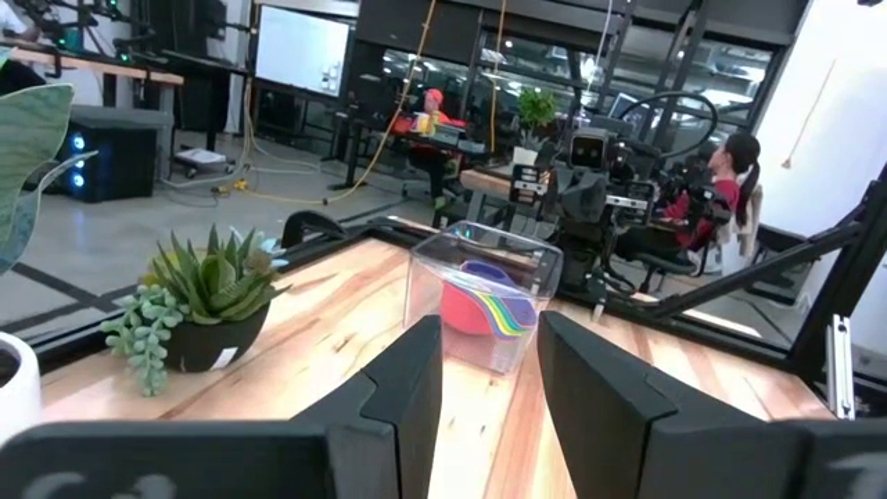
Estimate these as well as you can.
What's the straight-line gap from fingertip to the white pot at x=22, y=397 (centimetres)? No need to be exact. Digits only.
26
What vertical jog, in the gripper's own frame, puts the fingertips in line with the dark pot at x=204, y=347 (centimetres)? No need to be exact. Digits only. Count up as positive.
-13
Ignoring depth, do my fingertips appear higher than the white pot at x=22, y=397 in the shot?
yes
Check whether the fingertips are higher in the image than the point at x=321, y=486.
yes
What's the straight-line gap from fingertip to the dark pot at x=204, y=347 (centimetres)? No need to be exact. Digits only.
31
